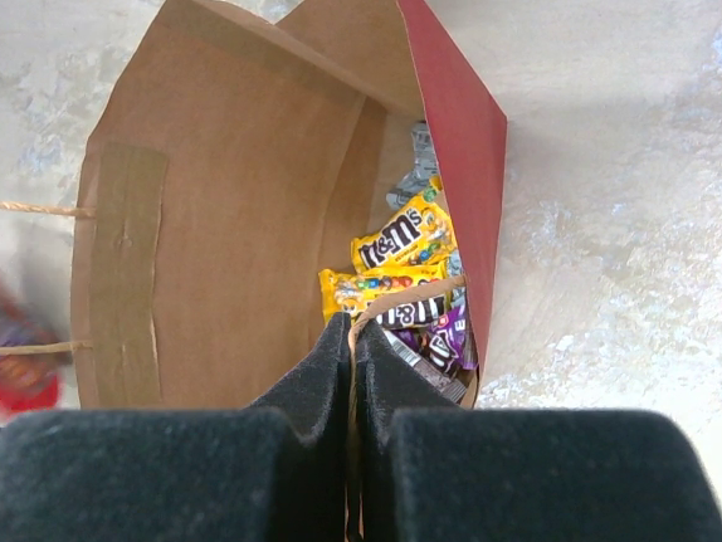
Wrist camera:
<question>From this vantage point, how far off is the point at <359, 140>?
A: 0.22m
B: 0.44m</question>
<answer>B</answer>
<question>From this vantage point, how far off is the point at <175, 13>?
A: 0.24m
B: 0.14m</question>
<answer>A</answer>
<question>From this vantage point, how far off is the point at <381, 179>?
A: 0.46m
B: 0.70m</question>
<answer>A</answer>
<question>From this vantage point, how far off is the point at <278, 404>?
A: 0.08m
B: 0.16m
C: 0.04m</question>
<answer>A</answer>
<question>From this vantage point, how far off is the point at <644, 88>?
A: 0.39m
B: 0.18m
C: 0.08m</question>
<answer>A</answer>
<question>From this vantage point, how far off is the point at <9, 143>?
A: 0.41m
B: 0.98m
C: 0.63m
D: 1.51m</question>
<answer>C</answer>
<question>Compute the depth of the point at <639, 50> in camera coordinates.
A: 0.58m
B: 0.84m
C: 0.39m</question>
<answer>C</answer>
<question>The point at <9, 143> from the point at <381, 179>, distance?
A: 1.02m
B: 0.26m
C: 0.51m
D: 2.04m</question>
<answer>C</answer>
